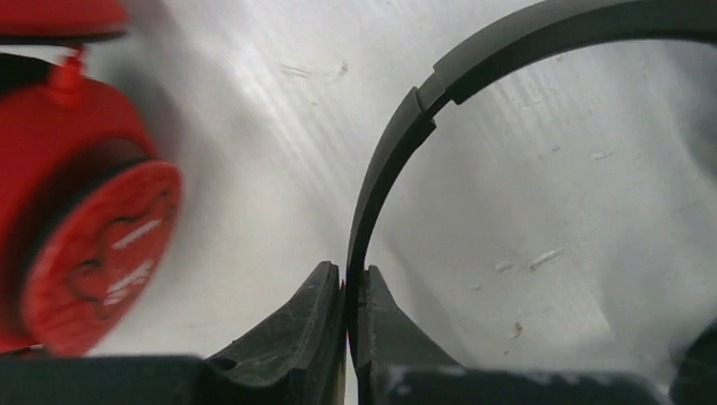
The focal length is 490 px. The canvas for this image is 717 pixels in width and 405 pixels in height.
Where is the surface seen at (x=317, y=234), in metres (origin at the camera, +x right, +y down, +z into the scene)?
(-0.015, 0.012, 0.184)

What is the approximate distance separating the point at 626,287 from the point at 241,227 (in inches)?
5.64

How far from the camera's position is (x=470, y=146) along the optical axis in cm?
16.5

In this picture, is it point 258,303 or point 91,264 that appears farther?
point 258,303

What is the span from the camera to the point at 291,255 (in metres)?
0.19

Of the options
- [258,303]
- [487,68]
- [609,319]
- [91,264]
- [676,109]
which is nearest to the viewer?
[487,68]

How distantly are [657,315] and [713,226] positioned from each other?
0.121 ft

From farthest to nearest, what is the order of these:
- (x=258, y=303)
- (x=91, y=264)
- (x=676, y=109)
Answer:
(x=258, y=303)
(x=676, y=109)
(x=91, y=264)

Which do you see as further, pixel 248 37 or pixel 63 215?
pixel 248 37

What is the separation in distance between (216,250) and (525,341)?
0.12m

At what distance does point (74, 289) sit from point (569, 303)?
16.0 centimetres

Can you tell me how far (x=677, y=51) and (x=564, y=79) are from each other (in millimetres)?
33

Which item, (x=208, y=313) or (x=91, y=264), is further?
(x=208, y=313)

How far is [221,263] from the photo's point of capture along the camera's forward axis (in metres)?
0.20

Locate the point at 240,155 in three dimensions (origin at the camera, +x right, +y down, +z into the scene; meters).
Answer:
(-0.042, -0.017, 0.179)

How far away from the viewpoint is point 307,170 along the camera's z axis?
0.18 m

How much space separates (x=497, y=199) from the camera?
16.9cm

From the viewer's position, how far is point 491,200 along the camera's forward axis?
0.557 feet

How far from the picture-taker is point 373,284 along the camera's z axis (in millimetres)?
120

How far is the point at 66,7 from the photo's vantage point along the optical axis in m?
0.12

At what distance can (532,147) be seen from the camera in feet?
0.53

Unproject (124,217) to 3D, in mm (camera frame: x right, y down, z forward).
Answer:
(-62, 4, 130)

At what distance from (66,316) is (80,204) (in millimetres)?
33
